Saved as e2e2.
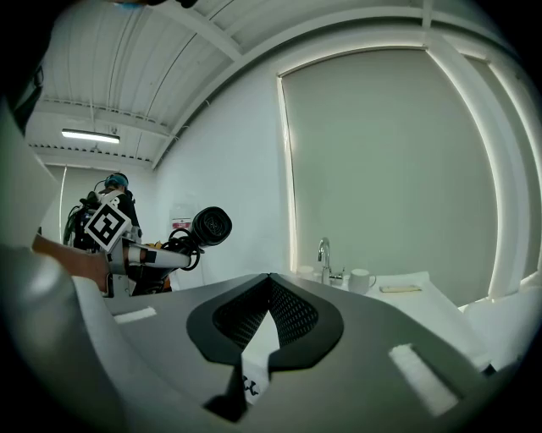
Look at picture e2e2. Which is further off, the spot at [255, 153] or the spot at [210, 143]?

Farther: the spot at [210, 143]

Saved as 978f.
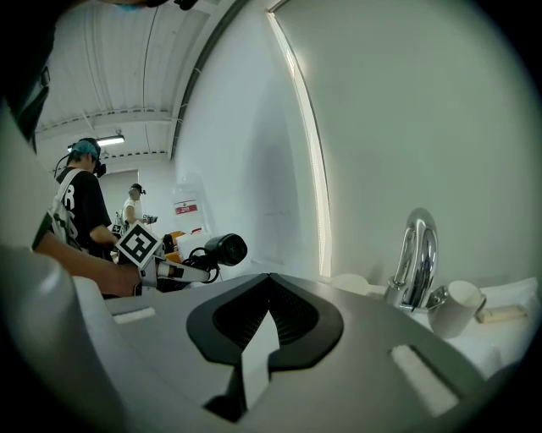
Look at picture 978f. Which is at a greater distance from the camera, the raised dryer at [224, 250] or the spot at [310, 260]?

My answer is the spot at [310, 260].

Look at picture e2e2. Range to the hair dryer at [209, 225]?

That's 8.3 inches.

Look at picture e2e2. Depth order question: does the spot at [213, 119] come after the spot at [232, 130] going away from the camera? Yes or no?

yes

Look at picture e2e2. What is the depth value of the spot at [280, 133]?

The camera is 31.6 inches from the spot at [280, 133].

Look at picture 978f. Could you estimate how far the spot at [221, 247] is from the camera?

The camera is 10.3 inches from the spot at [221, 247].

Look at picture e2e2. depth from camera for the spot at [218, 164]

The depth is 41.4 inches.

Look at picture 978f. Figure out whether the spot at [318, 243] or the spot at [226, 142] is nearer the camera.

The spot at [318, 243] is closer.

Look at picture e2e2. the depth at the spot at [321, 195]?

Approximately 29.1 inches.

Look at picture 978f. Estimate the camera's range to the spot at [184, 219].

It's about 38.2 inches away.

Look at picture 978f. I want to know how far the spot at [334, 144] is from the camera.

Close to 15.0 inches.

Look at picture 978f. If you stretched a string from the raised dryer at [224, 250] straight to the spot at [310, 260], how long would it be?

That's roughly 11.6 inches.

